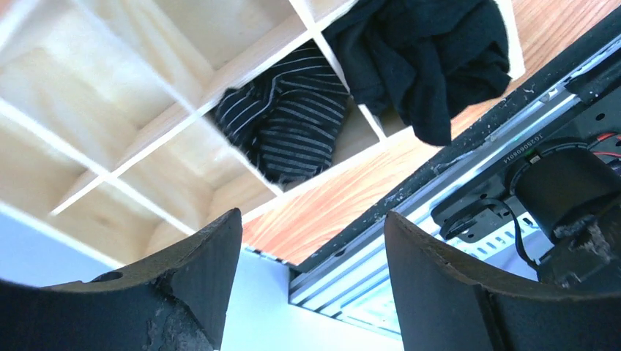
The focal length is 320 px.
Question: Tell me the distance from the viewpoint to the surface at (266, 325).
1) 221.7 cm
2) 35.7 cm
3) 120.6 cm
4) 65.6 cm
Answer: 2

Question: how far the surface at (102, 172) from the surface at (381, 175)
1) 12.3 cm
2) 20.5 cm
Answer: 2

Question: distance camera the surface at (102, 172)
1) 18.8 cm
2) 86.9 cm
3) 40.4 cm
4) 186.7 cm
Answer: 1

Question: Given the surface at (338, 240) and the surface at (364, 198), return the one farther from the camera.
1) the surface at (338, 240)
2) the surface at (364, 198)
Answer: 1

